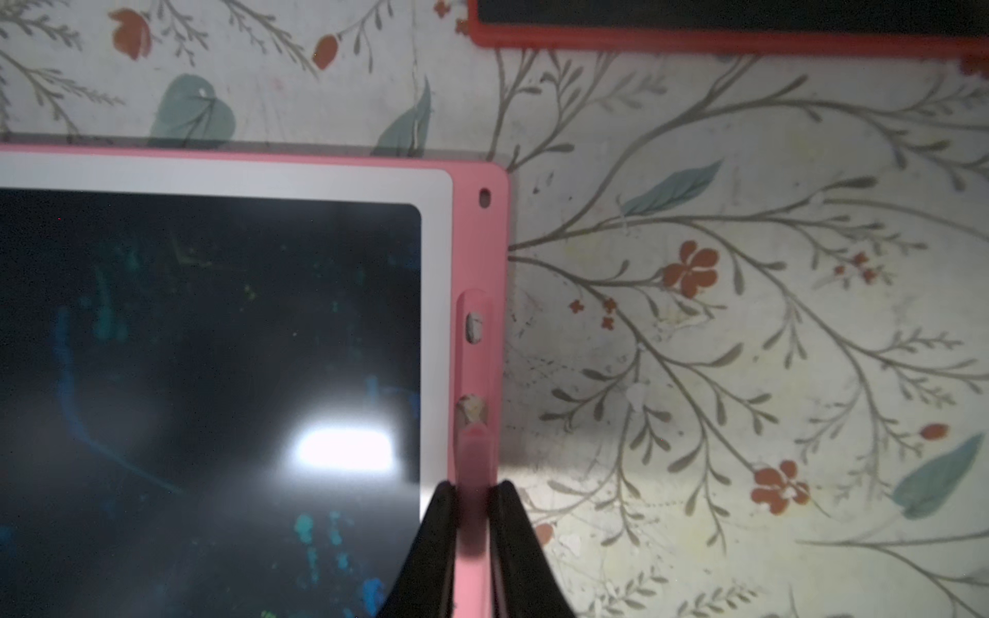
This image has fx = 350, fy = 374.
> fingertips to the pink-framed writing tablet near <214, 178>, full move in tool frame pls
72 mm left / 74 mm up / 34 mm forward
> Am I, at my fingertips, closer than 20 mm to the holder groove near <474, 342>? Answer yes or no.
no
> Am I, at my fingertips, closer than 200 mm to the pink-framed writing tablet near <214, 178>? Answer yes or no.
yes
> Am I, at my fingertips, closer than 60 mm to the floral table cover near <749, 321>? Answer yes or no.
no
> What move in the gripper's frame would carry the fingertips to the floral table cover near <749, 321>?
80 mm right / 37 mm up / 29 mm forward
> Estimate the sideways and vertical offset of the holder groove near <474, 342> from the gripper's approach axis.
2 mm left / 33 mm up
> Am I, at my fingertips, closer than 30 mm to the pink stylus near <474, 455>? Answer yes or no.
yes
